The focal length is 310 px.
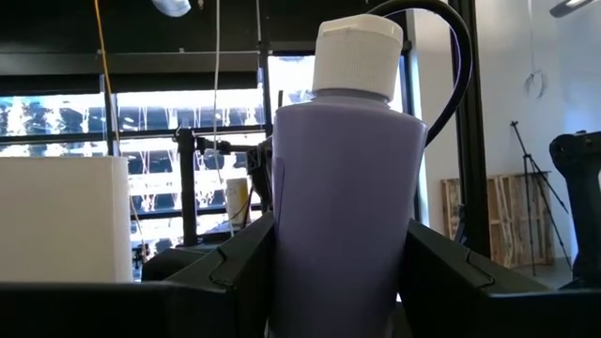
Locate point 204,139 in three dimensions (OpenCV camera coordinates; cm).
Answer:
(-35.4, -11.6, 108.6)

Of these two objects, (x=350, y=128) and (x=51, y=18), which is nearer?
(x=350, y=128)

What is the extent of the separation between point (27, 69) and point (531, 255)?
17.050 feet

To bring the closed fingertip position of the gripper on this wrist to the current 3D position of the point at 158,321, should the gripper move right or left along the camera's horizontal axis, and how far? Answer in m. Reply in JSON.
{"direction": "left", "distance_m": 0.028}

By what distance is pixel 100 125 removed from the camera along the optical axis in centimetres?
292.9

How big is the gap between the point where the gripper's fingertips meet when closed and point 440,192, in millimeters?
3368

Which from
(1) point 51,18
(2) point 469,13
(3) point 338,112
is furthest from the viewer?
(1) point 51,18

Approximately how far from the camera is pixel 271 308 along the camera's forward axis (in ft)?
0.30

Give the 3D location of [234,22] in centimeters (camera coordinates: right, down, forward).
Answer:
(-69.5, -150.8, 303.9)

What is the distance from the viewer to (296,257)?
83mm

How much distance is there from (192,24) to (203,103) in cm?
74.6

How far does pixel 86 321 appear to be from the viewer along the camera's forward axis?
3.6 centimetres

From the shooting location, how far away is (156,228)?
3.09m

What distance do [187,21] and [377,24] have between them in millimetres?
3345

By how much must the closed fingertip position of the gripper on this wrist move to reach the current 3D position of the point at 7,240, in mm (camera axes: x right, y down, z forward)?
(-346, 59, 233)

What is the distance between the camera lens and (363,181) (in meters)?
0.08

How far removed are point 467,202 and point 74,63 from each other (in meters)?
3.36

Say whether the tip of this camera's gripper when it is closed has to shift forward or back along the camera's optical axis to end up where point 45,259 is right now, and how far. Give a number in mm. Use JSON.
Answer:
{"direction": "forward", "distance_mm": 241}

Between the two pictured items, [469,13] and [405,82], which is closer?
[469,13]

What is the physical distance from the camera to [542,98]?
303.2 cm

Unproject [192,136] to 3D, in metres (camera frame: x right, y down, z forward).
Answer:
(-0.388, -0.123, 1.057)

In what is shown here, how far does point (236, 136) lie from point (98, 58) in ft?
4.62

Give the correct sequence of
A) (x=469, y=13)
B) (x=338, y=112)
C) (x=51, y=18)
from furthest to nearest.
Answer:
(x=51, y=18)
(x=469, y=13)
(x=338, y=112)

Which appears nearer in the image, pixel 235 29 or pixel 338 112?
pixel 338 112

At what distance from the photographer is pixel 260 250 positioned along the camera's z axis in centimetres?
7.6

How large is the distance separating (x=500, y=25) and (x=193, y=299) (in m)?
3.85

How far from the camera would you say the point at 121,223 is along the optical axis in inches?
15.99
